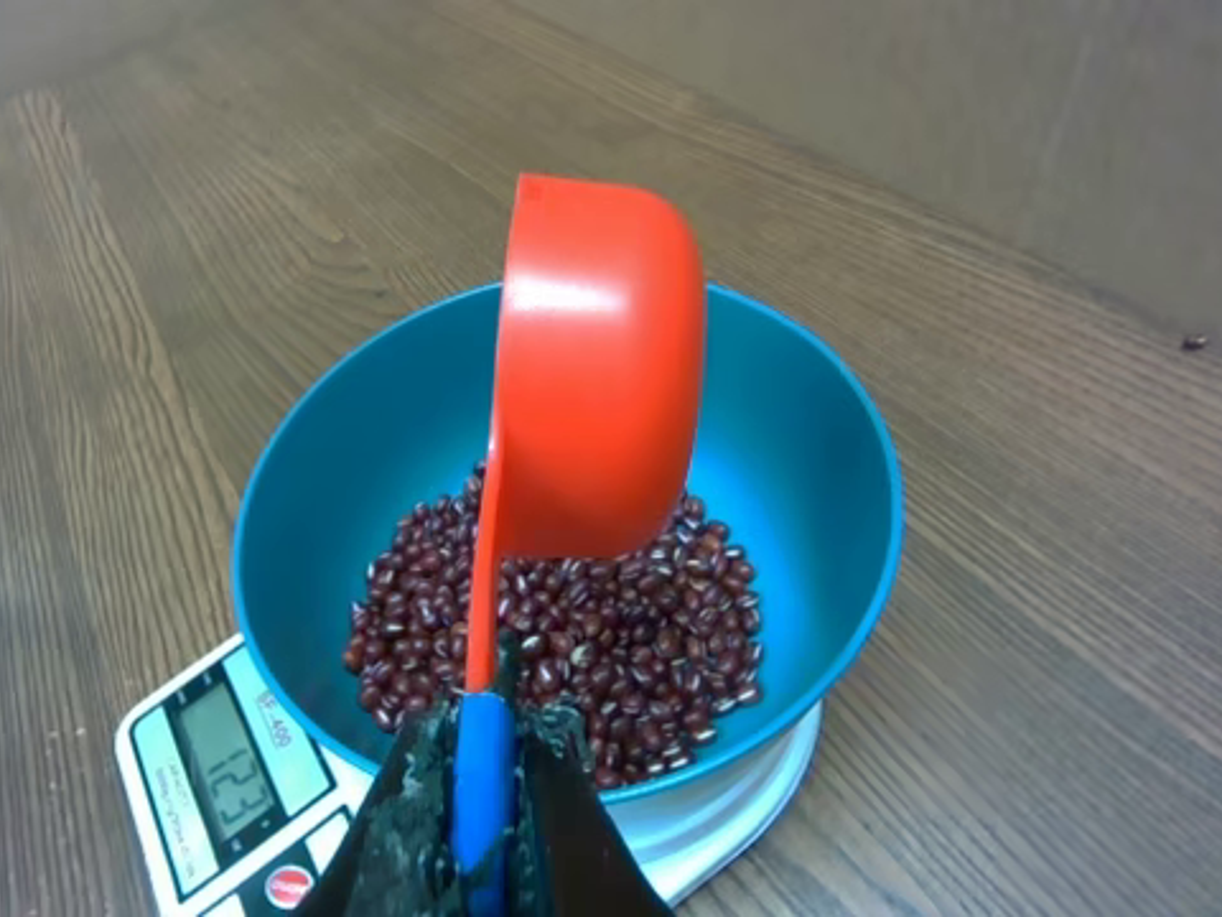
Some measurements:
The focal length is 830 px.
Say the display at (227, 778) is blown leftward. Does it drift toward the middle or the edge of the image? The edge.
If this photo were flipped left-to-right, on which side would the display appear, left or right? Right.
